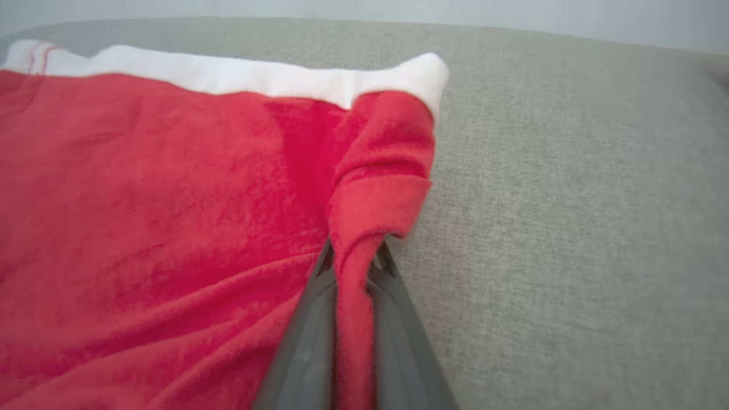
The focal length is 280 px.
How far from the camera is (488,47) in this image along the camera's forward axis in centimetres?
20.1

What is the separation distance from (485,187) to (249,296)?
0.354ft

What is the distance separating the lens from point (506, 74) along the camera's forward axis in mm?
175

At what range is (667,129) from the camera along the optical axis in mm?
140

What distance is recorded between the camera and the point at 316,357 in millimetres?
60

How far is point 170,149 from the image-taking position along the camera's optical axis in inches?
5.42

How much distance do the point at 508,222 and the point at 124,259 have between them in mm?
155

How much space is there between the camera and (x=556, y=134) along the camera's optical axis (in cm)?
14.1

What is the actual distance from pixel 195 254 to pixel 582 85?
0.754 feet

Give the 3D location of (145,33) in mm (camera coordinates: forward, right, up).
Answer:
(275, -226, 200)

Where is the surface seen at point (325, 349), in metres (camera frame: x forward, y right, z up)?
(0.063, -0.009, -0.028)

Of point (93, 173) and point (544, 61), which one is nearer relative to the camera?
point (93, 173)

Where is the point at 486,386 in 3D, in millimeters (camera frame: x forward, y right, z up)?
(87, 39, -51)

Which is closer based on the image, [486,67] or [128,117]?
[128,117]

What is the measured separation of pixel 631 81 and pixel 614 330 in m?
0.17

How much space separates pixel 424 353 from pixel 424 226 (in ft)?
0.21

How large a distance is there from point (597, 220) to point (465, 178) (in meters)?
0.06

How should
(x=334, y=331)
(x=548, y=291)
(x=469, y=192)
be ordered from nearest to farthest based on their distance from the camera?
1. (x=334, y=331)
2. (x=548, y=291)
3. (x=469, y=192)

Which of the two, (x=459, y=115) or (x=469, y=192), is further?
(x=459, y=115)

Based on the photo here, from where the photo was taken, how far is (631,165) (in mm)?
127

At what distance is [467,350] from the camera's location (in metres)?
0.09

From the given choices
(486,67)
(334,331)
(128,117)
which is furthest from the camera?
(486,67)

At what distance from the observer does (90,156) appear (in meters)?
0.14
